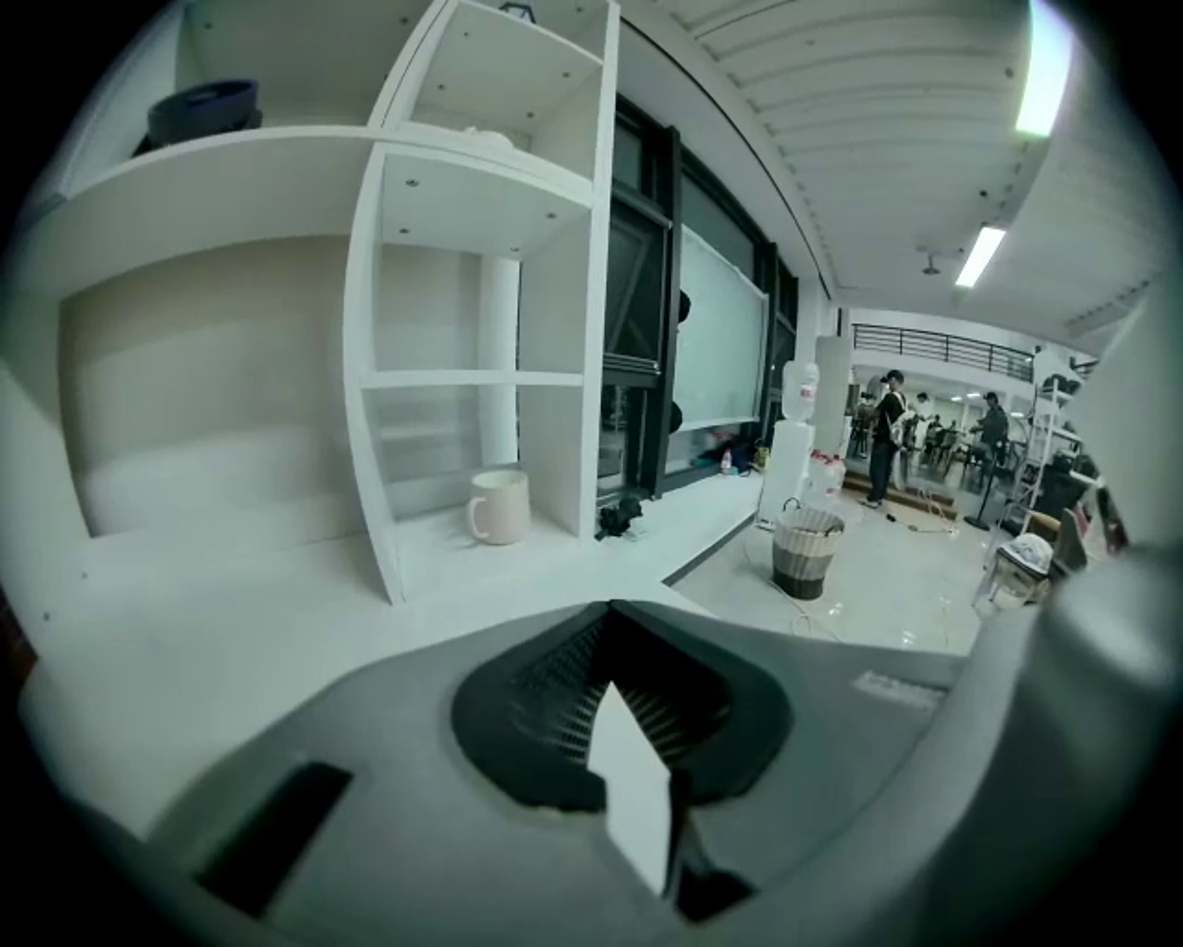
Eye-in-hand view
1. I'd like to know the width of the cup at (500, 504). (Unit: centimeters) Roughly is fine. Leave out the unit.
9
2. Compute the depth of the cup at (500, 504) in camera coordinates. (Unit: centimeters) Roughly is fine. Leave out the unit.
37
